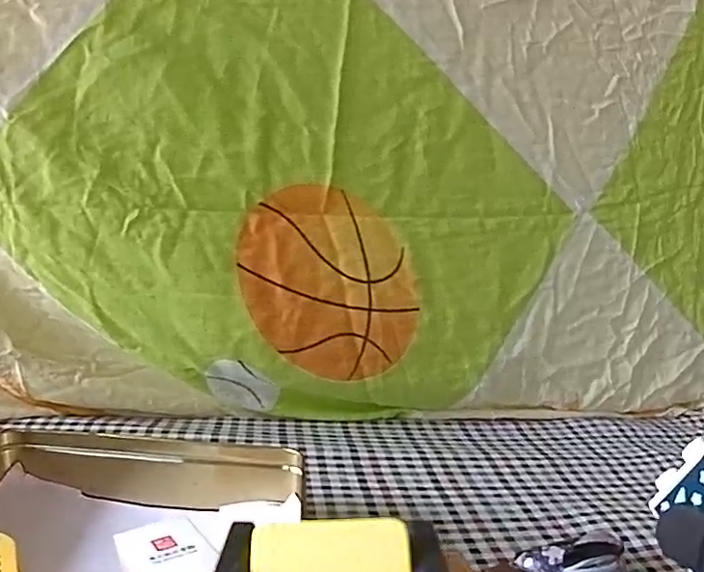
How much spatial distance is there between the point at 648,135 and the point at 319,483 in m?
0.47

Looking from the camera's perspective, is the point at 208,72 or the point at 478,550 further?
the point at 208,72

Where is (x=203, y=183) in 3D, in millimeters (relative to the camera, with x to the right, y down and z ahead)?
(-113, -81, 441)

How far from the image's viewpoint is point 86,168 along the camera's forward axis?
1.362 ft

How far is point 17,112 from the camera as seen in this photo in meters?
0.39

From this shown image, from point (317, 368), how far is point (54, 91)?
0.31 meters

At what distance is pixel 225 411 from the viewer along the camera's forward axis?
500 millimetres

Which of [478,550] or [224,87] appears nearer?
[478,550]

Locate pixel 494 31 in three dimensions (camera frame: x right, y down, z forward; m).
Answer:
(0.127, -0.233, 0.488)

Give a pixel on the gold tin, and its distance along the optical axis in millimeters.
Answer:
(154,450), 331 millimeters

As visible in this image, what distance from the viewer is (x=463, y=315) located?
0.51 m

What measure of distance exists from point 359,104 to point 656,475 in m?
0.40

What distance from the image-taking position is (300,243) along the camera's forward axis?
0.47 meters

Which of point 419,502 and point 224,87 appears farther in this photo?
point 224,87

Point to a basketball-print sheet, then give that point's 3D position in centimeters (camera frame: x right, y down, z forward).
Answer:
(251,118), at (-7.6, -13.3, 44.4)

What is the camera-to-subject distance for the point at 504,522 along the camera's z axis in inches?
14.21

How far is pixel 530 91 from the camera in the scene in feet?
1.65

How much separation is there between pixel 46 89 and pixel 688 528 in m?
0.48

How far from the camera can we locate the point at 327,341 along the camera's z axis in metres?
0.48
